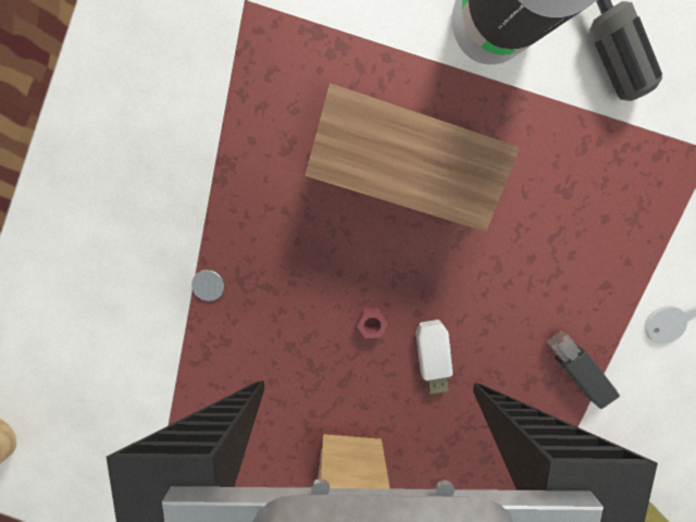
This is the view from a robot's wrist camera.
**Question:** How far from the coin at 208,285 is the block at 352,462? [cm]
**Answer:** As the crow flies, the block at 352,462 to the coin at 208,285 is 14.0 cm.

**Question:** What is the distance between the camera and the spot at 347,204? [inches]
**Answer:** The spot at 347,204 is at a depth of 7.8 in.

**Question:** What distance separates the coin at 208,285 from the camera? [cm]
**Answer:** In camera coordinates, the coin at 208,285 has a depth of 20.4 cm.

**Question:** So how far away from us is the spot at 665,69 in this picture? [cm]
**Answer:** Relative to the camera, the spot at 665,69 sits at a depth of 18.6 cm.

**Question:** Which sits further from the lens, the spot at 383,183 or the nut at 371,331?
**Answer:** Between the nut at 371,331 and the spot at 383,183, the more distant from the lens is the nut at 371,331.

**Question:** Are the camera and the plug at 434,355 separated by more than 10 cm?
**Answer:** yes

